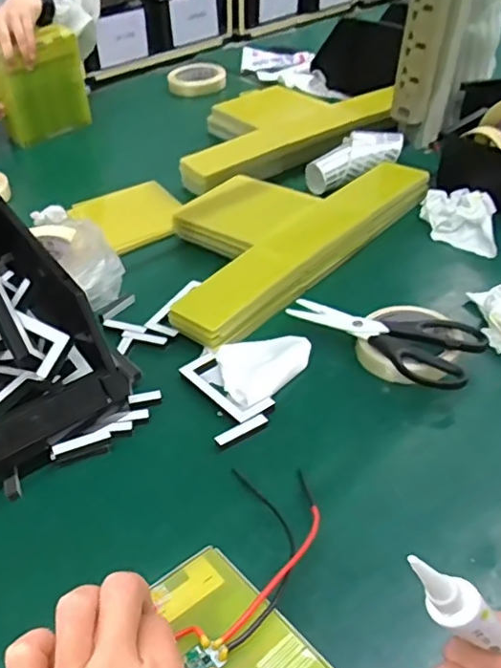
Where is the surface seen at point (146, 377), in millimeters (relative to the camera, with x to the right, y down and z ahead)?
(-105, 47, 569)

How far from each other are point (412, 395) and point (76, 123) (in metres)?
0.810

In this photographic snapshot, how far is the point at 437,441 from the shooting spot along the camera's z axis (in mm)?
518

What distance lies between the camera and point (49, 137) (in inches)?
41.79

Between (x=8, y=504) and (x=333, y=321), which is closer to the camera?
(x=8, y=504)

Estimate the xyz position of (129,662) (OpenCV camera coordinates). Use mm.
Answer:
(-50, 135, 216)

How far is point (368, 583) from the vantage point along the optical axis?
401 mm

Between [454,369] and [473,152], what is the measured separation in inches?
15.41

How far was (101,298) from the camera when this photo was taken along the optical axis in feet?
2.208

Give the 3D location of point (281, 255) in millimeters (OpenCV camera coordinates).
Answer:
(32, -84, 702)

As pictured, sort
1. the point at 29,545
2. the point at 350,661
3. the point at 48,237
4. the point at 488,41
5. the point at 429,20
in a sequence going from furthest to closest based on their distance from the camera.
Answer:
the point at 488,41 > the point at 429,20 > the point at 48,237 > the point at 29,545 > the point at 350,661

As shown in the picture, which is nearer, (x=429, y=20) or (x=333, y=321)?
(x=333, y=321)

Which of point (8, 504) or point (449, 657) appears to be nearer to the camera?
point (449, 657)

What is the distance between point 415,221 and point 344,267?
0.420 ft

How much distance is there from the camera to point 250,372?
0.568 m

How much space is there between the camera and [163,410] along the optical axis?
1.752 feet

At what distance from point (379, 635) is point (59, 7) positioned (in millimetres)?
1101

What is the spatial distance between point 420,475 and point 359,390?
0.110 m

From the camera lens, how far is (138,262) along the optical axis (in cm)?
78.4

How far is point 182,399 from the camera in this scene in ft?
1.787

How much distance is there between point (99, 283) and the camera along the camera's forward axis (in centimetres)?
65.9

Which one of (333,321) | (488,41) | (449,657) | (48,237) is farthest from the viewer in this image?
(488,41)

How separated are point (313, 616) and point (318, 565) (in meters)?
0.038
